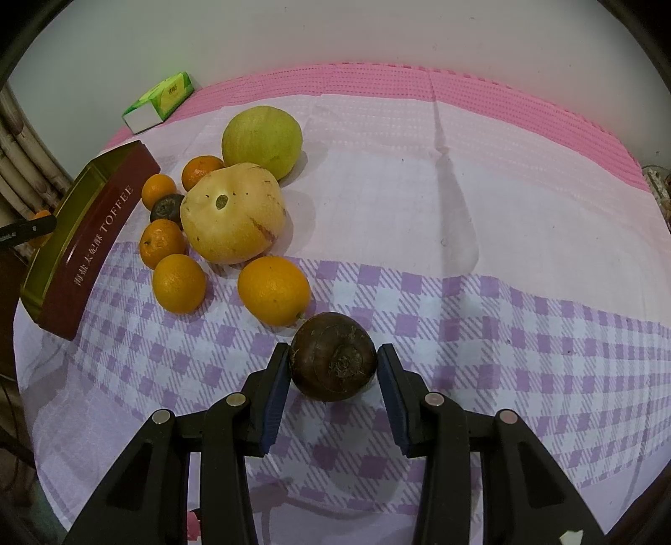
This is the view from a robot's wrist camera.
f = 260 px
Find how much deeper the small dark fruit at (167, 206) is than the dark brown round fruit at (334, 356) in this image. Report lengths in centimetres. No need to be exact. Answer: 7 cm
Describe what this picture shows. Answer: A black two-jaw gripper is at a dark round fruit on a checked tablecloth, with oranges, larger yellow and green fruits, a toffee box and a small green and white box nearby.
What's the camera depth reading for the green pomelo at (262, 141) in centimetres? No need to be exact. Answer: 16 cm
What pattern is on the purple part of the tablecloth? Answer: It has a purple and white checked pattern.
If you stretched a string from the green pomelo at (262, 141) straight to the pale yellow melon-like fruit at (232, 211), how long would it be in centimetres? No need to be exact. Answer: 7 cm
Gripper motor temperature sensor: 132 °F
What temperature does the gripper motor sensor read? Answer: 132 °F
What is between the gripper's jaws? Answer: A dark brown round fruit
